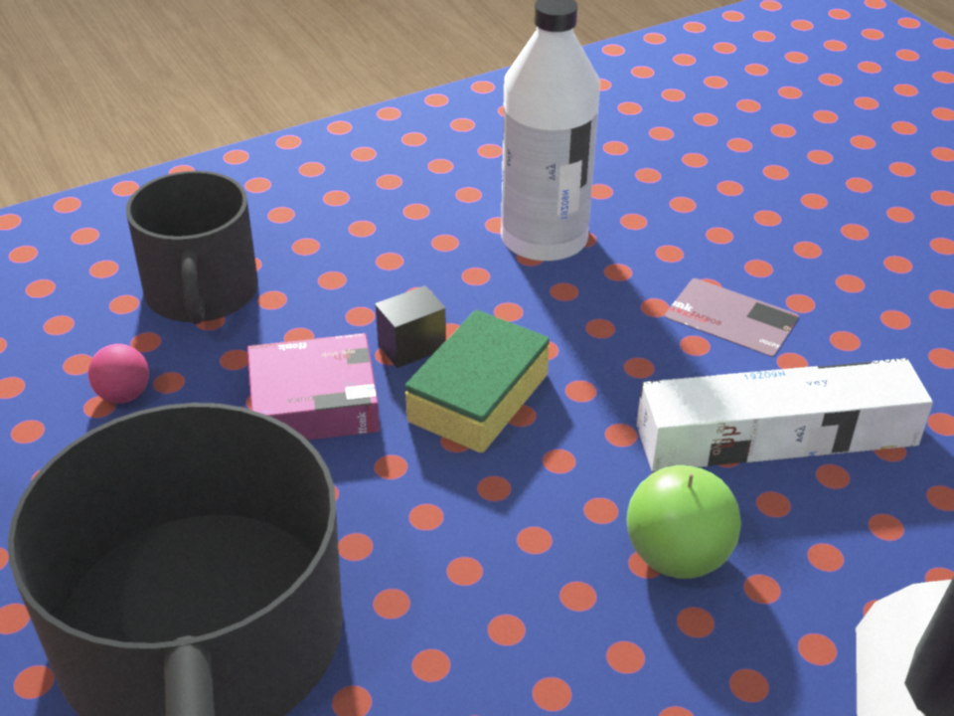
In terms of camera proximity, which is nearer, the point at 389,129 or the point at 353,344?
the point at 353,344

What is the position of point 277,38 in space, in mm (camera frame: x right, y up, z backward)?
(-502, 805, -3220)

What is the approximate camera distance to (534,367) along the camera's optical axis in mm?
868

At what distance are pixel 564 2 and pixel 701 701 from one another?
0.482 metres

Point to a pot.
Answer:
(182, 564)

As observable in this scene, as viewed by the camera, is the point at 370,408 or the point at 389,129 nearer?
the point at 370,408

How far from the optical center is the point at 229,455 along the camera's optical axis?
2.493 feet

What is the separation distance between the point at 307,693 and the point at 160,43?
2.766 meters

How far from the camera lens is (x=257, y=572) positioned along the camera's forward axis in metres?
0.761

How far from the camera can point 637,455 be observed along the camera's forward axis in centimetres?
84.1

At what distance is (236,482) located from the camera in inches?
30.48

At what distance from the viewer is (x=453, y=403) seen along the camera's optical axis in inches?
32.55

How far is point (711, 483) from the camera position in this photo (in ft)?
2.434

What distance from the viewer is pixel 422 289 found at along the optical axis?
2.978 feet

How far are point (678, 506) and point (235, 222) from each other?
0.382 metres

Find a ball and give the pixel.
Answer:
(118, 373)

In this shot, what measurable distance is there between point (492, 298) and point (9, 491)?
36.7 centimetres

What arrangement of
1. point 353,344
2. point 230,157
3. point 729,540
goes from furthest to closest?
point 230,157 → point 353,344 → point 729,540

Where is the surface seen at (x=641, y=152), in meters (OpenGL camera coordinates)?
(0.143, 0.179, -1.114)
